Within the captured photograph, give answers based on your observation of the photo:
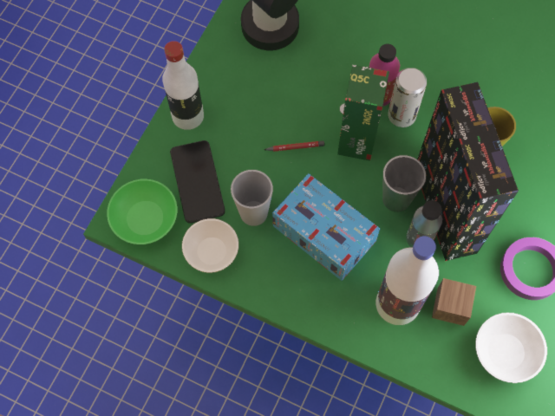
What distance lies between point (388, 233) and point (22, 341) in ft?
3.463

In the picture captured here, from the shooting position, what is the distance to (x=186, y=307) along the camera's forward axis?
2.145 meters

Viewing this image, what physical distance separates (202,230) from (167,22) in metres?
1.118

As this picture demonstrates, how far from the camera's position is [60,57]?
2413mm

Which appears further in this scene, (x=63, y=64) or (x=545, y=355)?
(x=63, y=64)

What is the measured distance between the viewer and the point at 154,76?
2.388m

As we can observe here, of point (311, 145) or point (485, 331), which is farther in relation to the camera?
point (311, 145)

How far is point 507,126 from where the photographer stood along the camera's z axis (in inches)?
60.47

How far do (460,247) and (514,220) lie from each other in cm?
14.9

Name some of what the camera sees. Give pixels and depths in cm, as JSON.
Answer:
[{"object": "box", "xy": [325, 226], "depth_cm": 145.7}]

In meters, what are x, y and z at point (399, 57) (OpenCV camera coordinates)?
(0.235, -0.290, 1.656)

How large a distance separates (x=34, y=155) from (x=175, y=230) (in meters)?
0.923

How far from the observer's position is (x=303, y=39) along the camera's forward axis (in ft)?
5.486

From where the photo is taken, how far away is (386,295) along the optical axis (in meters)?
1.365

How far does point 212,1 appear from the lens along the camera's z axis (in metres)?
2.479

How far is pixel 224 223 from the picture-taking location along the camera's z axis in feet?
4.902

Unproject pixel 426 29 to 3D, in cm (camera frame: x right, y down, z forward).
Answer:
(29.1, -34.8, 167.8)

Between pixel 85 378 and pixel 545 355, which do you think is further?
pixel 85 378
